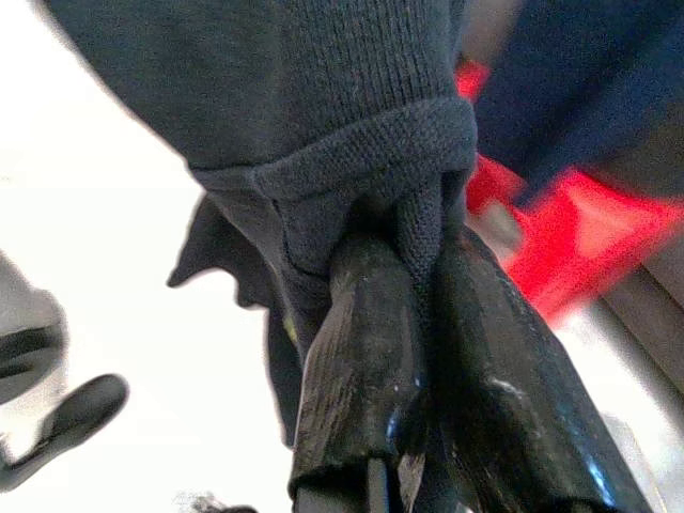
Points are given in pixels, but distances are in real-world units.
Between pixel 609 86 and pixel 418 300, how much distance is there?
1.128 feet

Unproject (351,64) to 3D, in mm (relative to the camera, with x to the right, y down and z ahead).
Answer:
(2, -31, 72)

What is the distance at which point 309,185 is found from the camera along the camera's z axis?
8.0 centimetres

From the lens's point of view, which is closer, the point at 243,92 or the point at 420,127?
the point at 420,127

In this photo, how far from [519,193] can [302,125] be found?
39.7 cm

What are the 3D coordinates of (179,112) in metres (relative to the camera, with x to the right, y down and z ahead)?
(-0.041, -0.035, 0.109)

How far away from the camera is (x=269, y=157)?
0.09 meters

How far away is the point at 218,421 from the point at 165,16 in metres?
0.61

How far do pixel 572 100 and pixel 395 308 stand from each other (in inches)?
14.48

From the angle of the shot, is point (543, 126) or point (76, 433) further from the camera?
point (76, 433)

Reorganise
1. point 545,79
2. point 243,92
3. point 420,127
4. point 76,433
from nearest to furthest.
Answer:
point 420,127 → point 243,92 → point 545,79 → point 76,433

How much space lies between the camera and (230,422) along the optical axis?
0.62m

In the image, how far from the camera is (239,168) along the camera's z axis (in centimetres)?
10.7

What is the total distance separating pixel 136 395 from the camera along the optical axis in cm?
61.5

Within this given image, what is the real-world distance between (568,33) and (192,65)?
341 mm

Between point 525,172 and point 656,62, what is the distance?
142mm

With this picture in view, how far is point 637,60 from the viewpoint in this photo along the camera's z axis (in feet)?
1.00

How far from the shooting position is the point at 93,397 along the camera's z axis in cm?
56.4

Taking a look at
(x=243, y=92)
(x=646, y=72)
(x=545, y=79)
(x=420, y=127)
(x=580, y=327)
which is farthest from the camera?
(x=580, y=327)

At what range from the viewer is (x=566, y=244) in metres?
0.44

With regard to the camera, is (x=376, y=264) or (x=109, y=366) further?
(x=109, y=366)

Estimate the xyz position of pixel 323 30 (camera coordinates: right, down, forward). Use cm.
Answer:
(-0.3, -3.7, 7.1)

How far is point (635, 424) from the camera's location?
2.597 feet
